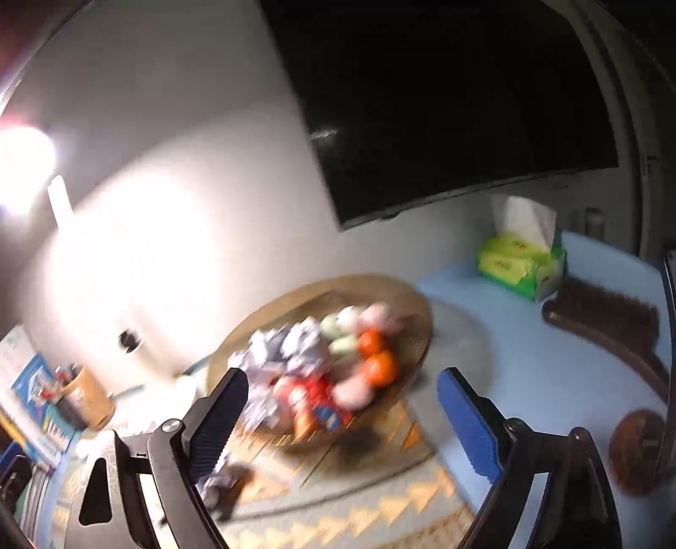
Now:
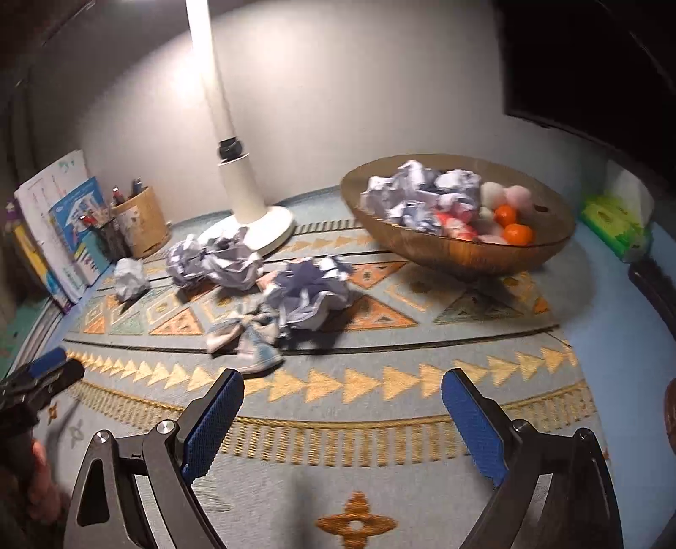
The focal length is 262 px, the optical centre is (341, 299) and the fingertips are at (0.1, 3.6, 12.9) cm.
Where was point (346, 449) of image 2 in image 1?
out of view
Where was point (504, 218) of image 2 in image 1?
[366, 349]
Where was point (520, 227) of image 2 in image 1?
[379, 357]
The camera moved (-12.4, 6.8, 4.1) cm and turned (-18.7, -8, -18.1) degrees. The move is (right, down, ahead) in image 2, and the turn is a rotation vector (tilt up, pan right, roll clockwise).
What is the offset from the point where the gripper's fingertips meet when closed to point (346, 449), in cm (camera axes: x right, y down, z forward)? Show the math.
Match in image 1: out of view, so can't triangulate
Depth by eye ~ 14.2 cm
Right of the camera ~ 0.3 cm
Down from the camera ~ 9.2 cm
Offset = (right, down, depth) - fingertips = (0.3, 9.2, 14.2) - (0.1, 3.6, 12.9) = (0.2, 5.6, 1.3) cm
Between the fingers? no
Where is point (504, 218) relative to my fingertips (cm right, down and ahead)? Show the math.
Match in image 1: (366, 349)
Lens distortion: too large to triangulate
Depth by eye ~ 25.0 cm
Right of the camera ~ 18.9 cm
Down from the camera ~ -9.4 cm
Offset = (right, down, depth) - fingertips = (18.9, -9.4, 25.0) - (0.1, 3.6, 12.9) = (18.8, -13.0, 12.1) cm
Between the fingers? no
